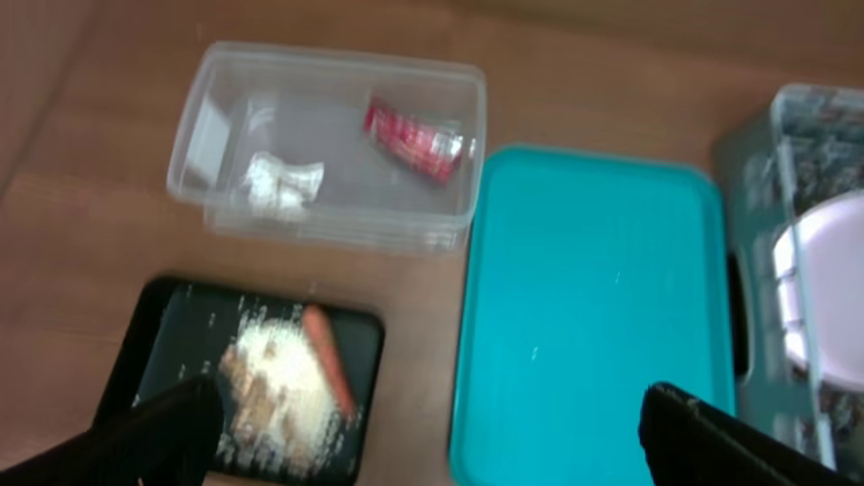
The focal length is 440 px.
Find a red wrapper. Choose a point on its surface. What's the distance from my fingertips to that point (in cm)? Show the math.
Where the fingertips would meet: at (428, 399), depth ≈ 9.5 cm
Red wrapper: at (427, 146), depth ≈ 55.9 cm
Forward = object depth - fingertip depth = 55.9 - 9.5 = 46.4 cm
Right of the fingertips ≈ -0.6 cm
Down from the fingertips ≈ -15.8 cm
Straight-line distance = √(forward² + right² + down²) = √(46.4² + (-0.6)² + (-15.8)²) = 49.0 cm
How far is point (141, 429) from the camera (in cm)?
7.0
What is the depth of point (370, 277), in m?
0.520
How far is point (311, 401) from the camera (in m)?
0.475
